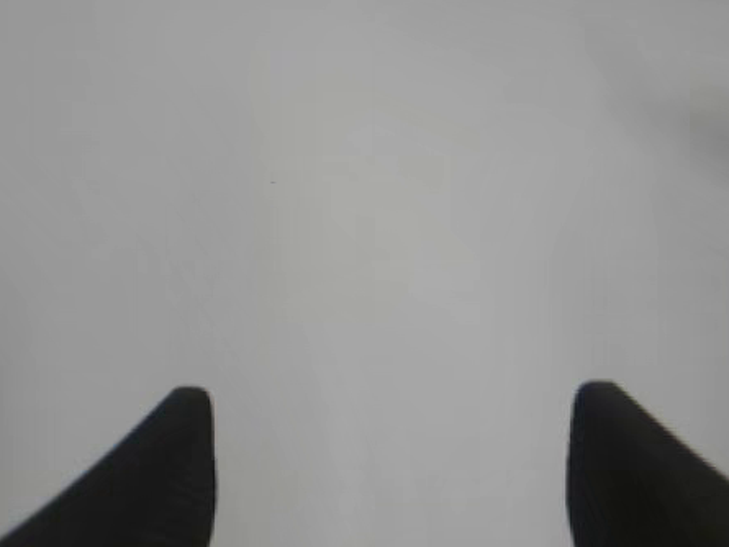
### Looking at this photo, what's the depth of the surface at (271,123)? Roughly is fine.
Around 0.52 m.

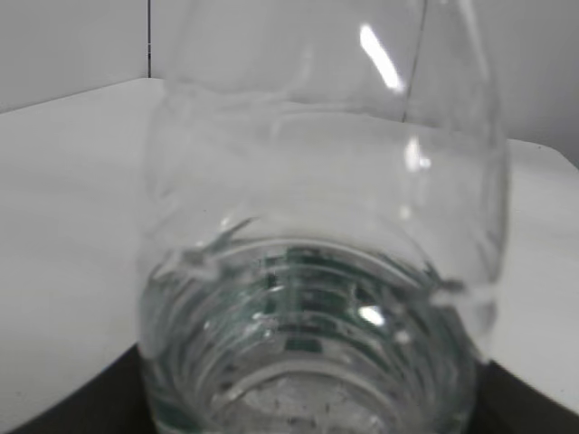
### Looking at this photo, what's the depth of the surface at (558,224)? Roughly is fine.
Around 0.37 m.

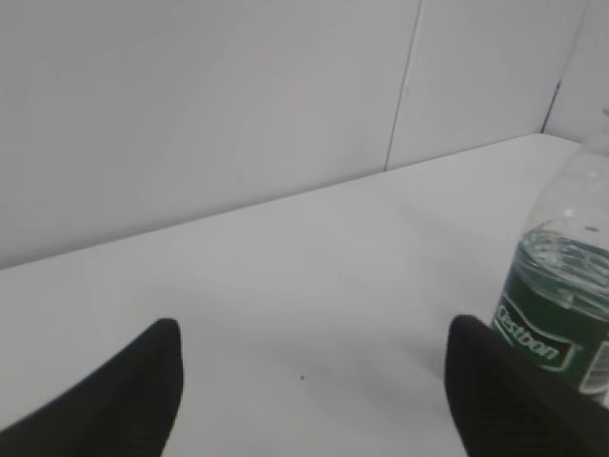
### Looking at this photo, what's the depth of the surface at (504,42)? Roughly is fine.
Around 0.62 m.

